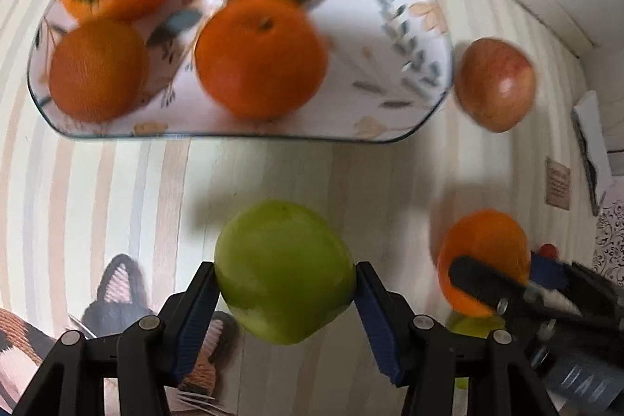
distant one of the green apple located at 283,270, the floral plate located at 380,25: The floral plate
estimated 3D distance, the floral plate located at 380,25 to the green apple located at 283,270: 16.8 centimeters
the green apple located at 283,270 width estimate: 4.8 centimeters
